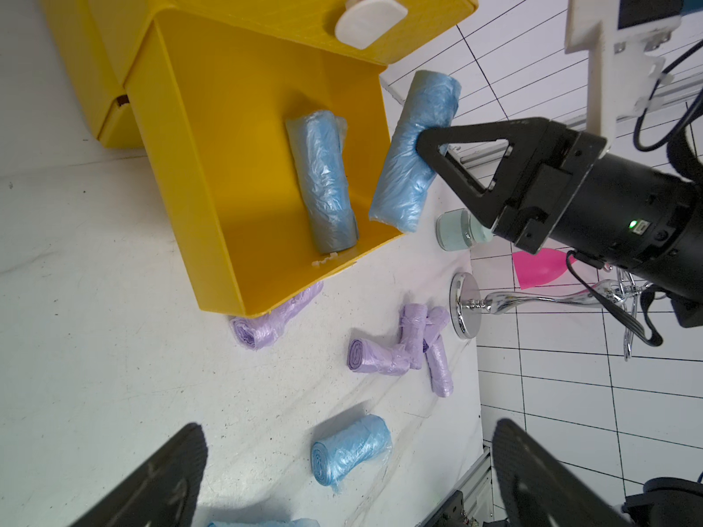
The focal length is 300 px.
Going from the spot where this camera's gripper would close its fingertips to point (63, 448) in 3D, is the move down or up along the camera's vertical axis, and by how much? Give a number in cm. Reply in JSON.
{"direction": "down", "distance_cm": 6.0}

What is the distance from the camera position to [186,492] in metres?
0.082

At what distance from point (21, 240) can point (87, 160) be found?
6.5cm

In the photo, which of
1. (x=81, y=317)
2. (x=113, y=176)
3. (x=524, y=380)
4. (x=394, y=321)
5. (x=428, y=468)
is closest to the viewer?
(x=81, y=317)

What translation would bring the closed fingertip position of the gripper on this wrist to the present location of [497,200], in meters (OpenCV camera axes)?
(0.099, -0.089, 0.104)

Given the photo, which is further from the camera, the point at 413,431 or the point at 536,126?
the point at 413,431

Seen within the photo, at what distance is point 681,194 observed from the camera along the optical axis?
16.9cm

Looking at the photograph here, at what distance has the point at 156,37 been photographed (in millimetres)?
126

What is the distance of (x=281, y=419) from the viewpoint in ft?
1.017

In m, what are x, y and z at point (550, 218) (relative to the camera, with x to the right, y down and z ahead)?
(0.113, -0.024, 0.173)

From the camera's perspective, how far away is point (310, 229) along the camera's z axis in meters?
0.261

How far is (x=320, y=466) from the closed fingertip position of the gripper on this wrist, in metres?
0.274

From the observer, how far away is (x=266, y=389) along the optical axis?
11.79 inches

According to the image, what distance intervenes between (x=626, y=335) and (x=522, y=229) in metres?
0.558

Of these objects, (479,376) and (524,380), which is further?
(479,376)

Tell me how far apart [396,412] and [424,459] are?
0.411 ft

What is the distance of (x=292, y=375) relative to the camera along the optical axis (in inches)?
12.85

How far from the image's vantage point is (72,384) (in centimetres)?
18.9

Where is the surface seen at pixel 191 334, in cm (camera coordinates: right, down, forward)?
(-13.7, 5.8, 24.9)

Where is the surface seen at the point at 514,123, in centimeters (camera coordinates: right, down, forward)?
(9.9, -8.0, 18.6)

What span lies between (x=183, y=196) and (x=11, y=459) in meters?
0.179

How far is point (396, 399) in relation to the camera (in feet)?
1.546

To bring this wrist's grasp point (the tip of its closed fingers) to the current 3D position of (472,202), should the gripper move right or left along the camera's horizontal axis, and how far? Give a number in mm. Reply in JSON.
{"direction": "right", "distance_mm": 87}

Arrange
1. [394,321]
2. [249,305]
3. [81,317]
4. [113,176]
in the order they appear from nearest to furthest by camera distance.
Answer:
[249,305]
[81,317]
[113,176]
[394,321]

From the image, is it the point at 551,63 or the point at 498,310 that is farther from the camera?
the point at 498,310

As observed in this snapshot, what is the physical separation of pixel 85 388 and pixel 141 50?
200 mm

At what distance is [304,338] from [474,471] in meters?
0.580
